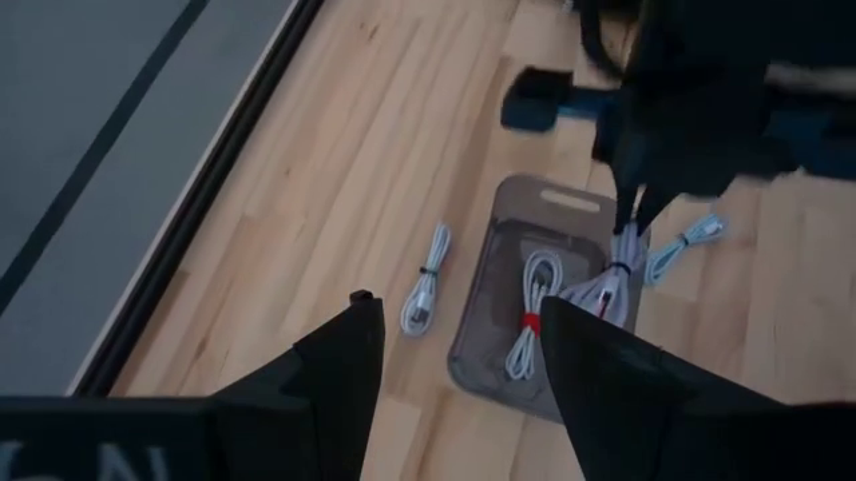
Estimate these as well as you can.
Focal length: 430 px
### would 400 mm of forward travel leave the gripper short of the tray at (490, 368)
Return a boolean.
False

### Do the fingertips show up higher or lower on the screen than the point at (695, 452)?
Higher.

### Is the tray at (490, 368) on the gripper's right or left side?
Right.

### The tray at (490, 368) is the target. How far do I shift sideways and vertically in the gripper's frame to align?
Right: 46 mm, down: 202 mm.

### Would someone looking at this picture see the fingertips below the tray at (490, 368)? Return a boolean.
False.

